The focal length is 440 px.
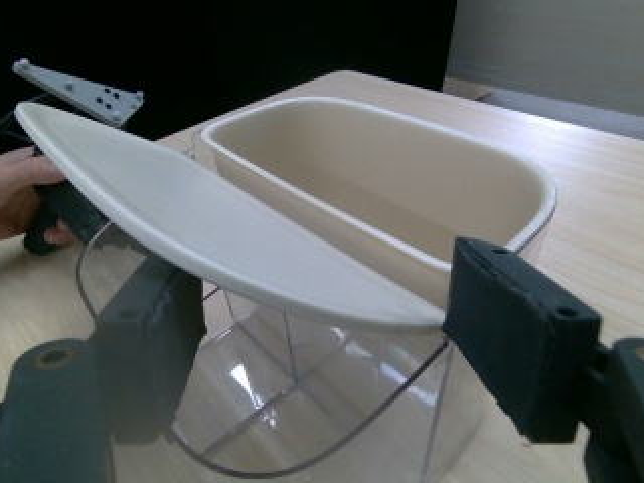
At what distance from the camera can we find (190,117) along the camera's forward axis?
3.723ft

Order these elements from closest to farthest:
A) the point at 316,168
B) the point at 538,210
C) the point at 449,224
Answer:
the point at 538,210
the point at 449,224
the point at 316,168

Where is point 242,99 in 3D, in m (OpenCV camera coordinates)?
(-0.221, -0.392, 1.194)

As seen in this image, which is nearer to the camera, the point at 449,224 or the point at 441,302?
the point at 441,302

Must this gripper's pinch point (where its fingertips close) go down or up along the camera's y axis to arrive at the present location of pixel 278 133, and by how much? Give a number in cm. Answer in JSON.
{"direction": "up", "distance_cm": 6.7}

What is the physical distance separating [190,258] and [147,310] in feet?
0.042

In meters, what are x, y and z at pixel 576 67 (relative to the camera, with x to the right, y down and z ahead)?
(0.859, -0.591, 1.541)

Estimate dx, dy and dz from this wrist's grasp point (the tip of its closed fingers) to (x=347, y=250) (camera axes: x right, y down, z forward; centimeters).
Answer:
(0.9, -0.3, 4.7)

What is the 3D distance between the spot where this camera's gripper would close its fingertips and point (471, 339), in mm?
39

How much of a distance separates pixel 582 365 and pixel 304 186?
214mm

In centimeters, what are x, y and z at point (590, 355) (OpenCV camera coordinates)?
(4.2, 1.8, 7.2)

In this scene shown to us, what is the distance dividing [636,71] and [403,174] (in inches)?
63.49

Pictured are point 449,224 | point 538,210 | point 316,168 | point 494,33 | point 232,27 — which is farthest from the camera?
point 494,33

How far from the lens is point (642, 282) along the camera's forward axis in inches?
12.07

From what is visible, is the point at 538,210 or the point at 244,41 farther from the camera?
the point at 244,41

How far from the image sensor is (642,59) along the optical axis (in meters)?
1.409

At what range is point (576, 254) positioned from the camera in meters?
0.334

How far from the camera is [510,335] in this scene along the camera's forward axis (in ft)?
0.263

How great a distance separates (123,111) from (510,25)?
1689 millimetres

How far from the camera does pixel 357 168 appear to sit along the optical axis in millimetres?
243

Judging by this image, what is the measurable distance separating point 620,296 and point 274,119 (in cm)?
25.0

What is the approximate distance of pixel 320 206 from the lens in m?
0.158

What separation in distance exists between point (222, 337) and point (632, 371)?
0.258 m

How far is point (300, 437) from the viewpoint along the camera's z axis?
23.4cm

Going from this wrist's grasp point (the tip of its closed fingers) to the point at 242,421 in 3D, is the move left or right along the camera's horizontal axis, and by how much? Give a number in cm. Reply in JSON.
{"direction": "left", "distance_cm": 4.5}

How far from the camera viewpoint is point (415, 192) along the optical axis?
0.221 metres

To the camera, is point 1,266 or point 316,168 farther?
point 1,266
